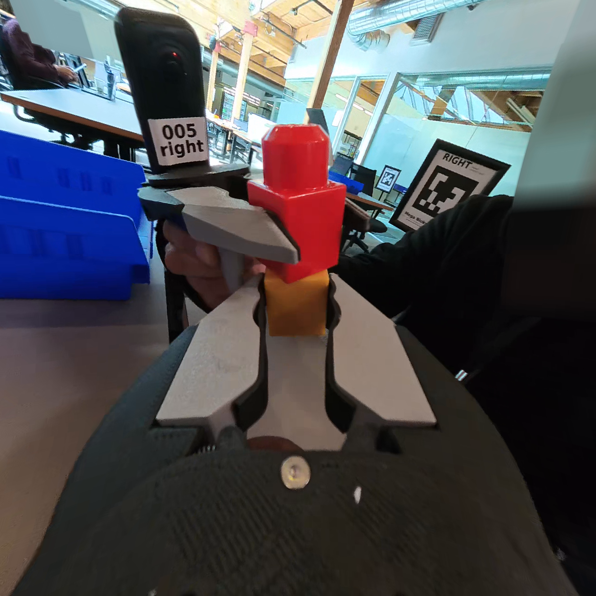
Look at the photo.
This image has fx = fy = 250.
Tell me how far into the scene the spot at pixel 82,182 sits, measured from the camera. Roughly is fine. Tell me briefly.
Maybe 349mm.
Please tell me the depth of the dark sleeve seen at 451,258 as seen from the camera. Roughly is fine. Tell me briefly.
Estimated at 384mm.
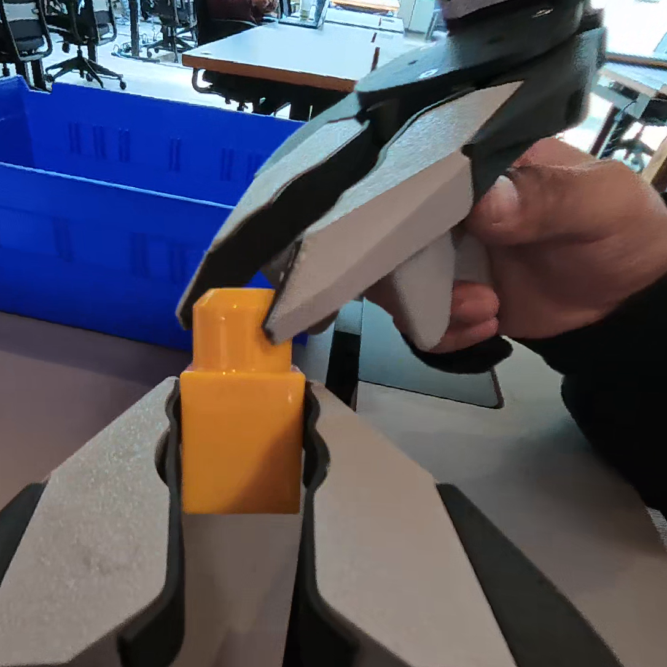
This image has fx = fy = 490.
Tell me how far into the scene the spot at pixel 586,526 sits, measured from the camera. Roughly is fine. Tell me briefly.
Maybe 266mm.
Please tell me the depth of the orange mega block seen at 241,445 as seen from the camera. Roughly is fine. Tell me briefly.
Estimated at 119mm.
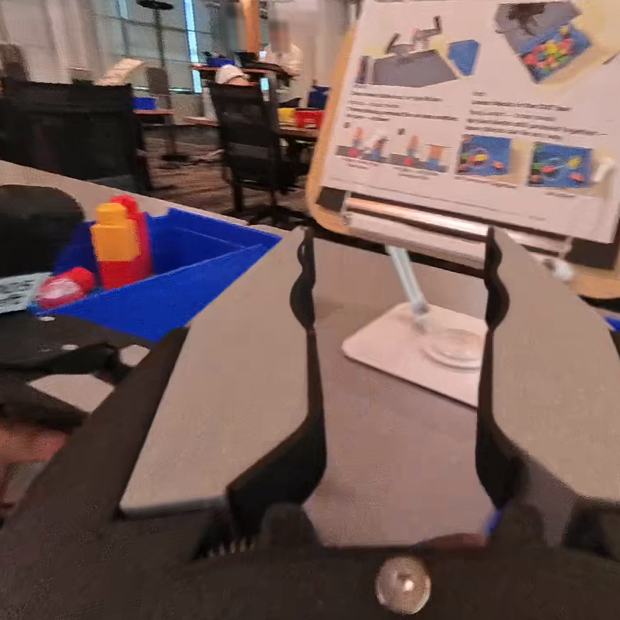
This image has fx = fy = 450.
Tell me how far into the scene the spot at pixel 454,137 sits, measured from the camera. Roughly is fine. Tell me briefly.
Maybe 373mm.
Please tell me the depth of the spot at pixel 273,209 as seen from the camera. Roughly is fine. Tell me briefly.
Estimated at 3246mm.
